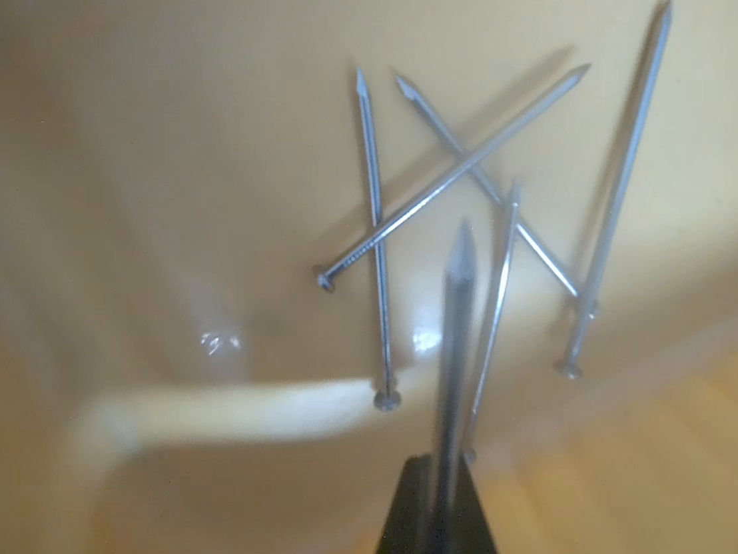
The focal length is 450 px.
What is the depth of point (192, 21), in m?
0.088
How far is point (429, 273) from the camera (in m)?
0.112
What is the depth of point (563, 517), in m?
0.110
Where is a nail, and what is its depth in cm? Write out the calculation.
Position in the image: (568, 81)
Edge pixels: (319, 285), (583, 65)
Size in pixels = sqrt((583 - 319)^2 + (285 - 65)^2) = 344 px
Actual size ≈ 8.0 cm
Distance = focal length * actual size / size in pixels = 450 * 8.0 / 344 = 10.5 cm
